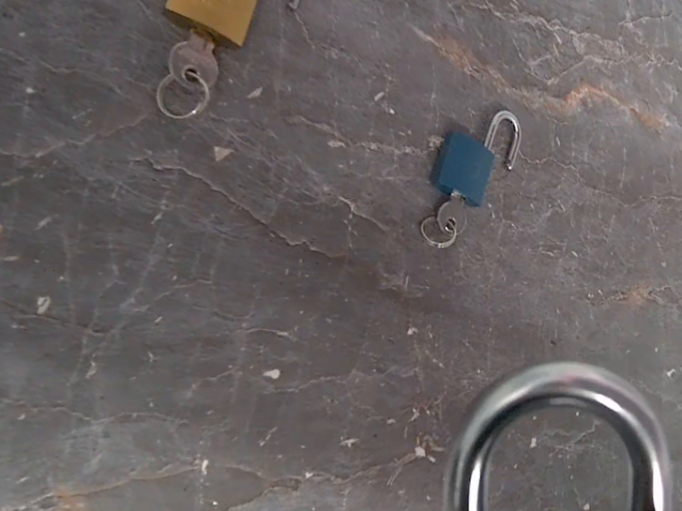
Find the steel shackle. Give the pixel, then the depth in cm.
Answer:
[556, 392], 8.1 cm

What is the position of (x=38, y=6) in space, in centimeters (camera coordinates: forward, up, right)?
(22.6, 7.1, -8.5)

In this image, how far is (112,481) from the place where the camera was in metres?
0.231

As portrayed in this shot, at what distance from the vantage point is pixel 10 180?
223 millimetres

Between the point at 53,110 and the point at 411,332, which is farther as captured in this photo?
the point at 411,332

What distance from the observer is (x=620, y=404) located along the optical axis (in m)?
0.079

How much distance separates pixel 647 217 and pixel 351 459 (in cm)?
21.1

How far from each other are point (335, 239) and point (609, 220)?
16.1cm

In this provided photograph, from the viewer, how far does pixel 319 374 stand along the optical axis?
25.8 centimetres

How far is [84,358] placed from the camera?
22.9cm

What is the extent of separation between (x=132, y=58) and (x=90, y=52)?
1.1cm

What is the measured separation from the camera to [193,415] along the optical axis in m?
0.240

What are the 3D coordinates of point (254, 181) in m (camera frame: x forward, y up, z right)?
(0.250, 0.026, -0.027)

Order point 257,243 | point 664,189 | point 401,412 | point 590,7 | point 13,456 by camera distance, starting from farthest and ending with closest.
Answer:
point 664,189
point 590,7
point 401,412
point 257,243
point 13,456

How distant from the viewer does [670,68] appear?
351 mm

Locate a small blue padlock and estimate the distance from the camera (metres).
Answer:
[464,168], 0.275 metres

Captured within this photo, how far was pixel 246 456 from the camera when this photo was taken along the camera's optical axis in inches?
9.70

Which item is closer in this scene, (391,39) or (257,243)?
(257,243)

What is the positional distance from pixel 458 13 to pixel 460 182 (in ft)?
0.249
